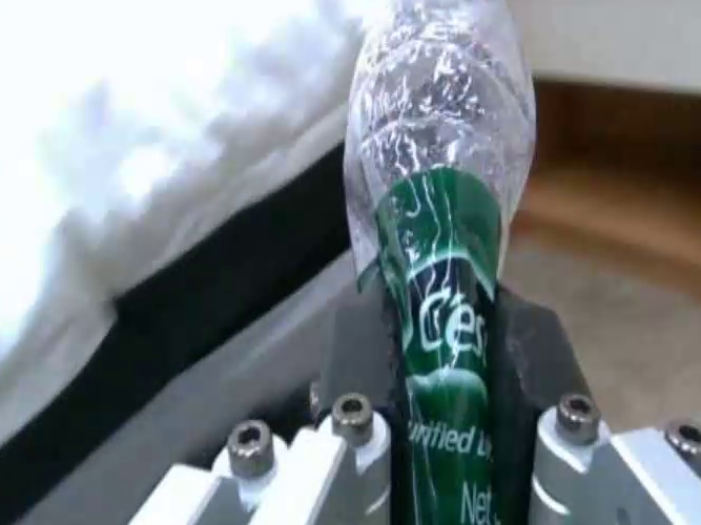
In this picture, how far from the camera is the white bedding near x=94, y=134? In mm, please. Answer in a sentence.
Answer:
I'd estimate 533 millimeters.
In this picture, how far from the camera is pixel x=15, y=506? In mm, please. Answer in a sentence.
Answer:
I'd estimate 593 millimeters.
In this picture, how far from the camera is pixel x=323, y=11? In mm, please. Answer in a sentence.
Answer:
I'd estimate 689 millimeters.
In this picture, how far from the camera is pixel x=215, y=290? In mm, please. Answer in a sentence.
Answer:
I'd estimate 706 millimeters.
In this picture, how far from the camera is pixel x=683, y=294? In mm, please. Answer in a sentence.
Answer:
I'd estimate 837 millimeters.
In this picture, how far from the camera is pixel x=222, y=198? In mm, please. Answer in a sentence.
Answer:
I'd estimate 656 millimeters.
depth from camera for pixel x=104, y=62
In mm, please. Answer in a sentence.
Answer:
It's roughly 542 millimeters from the lens.
